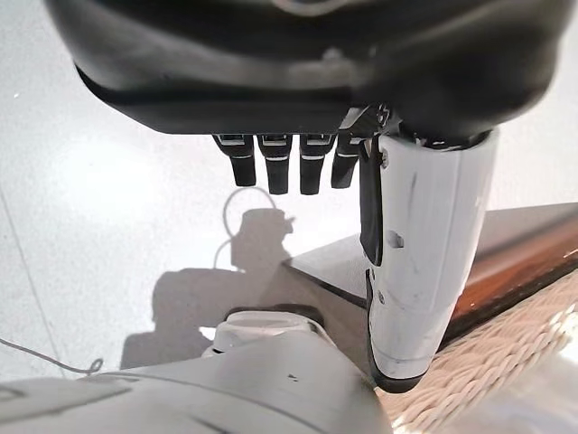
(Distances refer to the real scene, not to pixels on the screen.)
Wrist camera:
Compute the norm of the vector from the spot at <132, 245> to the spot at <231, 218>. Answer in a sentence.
The direct distance between the spot at <132, 245> and the spot at <231, 218> works out to 17.5cm.

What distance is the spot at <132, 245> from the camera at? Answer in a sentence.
The range from the camera to the spot at <132, 245> is 51.1cm.

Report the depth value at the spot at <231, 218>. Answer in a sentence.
As far as I can tell, the spot at <231, 218> is 54.8cm from the camera.

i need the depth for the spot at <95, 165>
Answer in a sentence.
Looking through the camera, the spot at <95, 165> is about 51.2cm away.

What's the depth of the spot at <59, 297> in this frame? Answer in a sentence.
The distance between the lens and the spot at <59, 297> is 48.1cm.

